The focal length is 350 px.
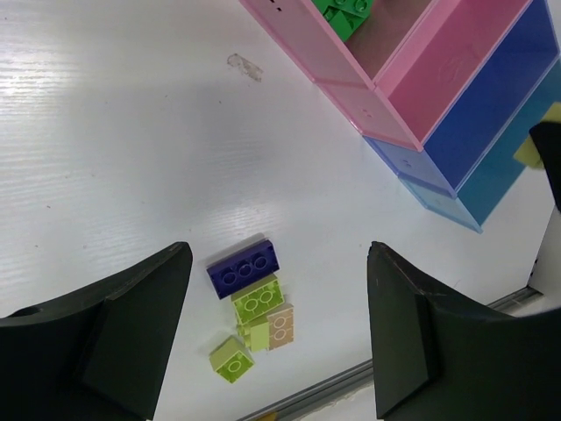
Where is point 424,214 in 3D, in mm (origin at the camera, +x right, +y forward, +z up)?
(178, 424, -1)

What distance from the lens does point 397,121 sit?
0.250 m

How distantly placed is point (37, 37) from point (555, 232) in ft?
2.622

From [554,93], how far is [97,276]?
0.469m

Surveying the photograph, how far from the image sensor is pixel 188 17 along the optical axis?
230mm

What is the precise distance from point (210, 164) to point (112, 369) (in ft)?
0.664

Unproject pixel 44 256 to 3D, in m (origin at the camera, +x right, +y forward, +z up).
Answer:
(-0.168, 0.243, -0.031)

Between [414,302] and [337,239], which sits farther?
[337,239]

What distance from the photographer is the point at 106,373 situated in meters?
0.087

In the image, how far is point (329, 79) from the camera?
26.1cm

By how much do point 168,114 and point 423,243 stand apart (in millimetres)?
350

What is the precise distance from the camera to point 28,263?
9.44 inches

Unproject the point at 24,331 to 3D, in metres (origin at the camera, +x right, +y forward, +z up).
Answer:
(-0.047, 0.062, -0.021)

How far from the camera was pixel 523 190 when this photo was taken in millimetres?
515

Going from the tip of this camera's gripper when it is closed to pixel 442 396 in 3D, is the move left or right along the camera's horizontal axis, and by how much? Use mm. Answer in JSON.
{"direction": "right", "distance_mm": 38}

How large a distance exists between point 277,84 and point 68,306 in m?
0.236

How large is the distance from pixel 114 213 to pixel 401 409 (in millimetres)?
232

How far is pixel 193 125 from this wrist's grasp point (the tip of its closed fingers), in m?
0.148

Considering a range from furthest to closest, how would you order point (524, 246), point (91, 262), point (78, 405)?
point (524, 246) → point (91, 262) → point (78, 405)

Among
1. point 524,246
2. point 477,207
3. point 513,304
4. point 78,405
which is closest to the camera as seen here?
point 78,405

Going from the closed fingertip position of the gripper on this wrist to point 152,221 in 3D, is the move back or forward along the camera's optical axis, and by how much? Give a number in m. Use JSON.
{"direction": "forward", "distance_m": 0.121}

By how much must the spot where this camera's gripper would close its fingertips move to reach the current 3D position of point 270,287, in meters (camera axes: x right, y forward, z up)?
(-0.004, 0.180, -0.053)

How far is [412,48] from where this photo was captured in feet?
1.051

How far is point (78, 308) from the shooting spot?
0.082 meters

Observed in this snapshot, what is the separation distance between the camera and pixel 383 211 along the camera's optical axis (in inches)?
15.26

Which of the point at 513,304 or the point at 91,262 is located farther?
the point at 513,304

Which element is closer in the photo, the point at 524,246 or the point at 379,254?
the point at 379,254
